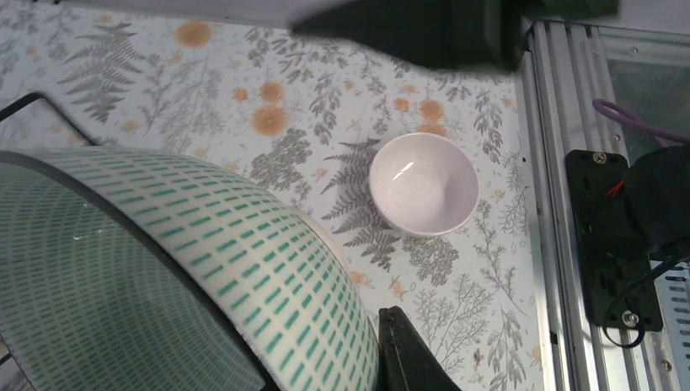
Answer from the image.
| measured depth of the spot at (508, 45) | 10.0 centimeters |
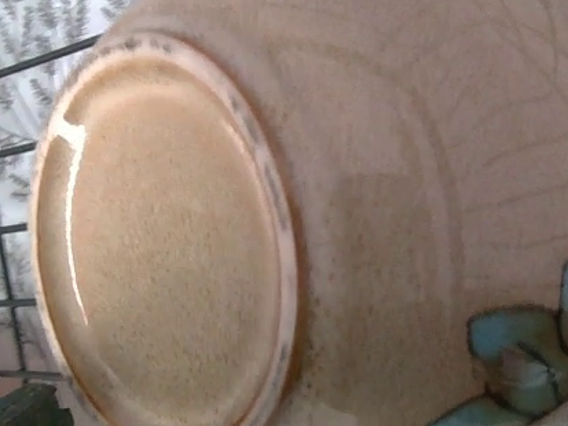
| measured depth of the spot at (233, 357) | 6.8 centimeters |
